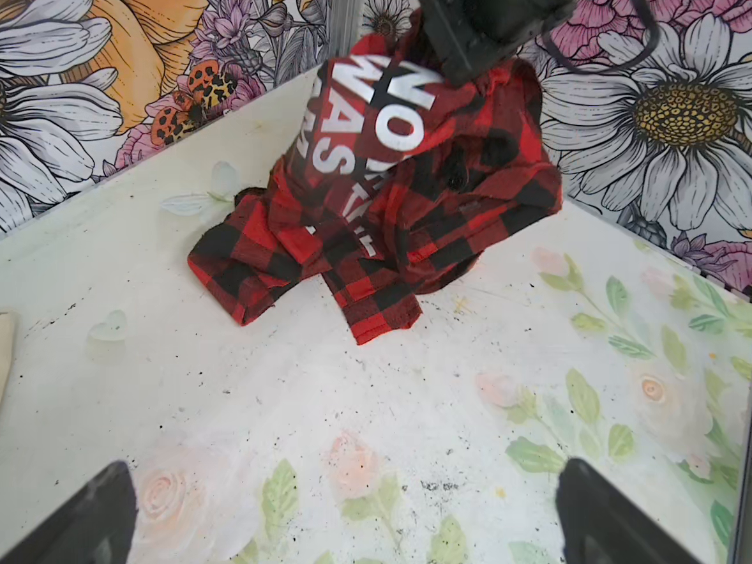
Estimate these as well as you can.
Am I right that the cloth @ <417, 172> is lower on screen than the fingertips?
no
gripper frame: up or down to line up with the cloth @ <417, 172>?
down
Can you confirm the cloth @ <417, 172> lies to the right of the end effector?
yes
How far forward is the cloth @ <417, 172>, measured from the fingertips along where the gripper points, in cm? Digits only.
30.9
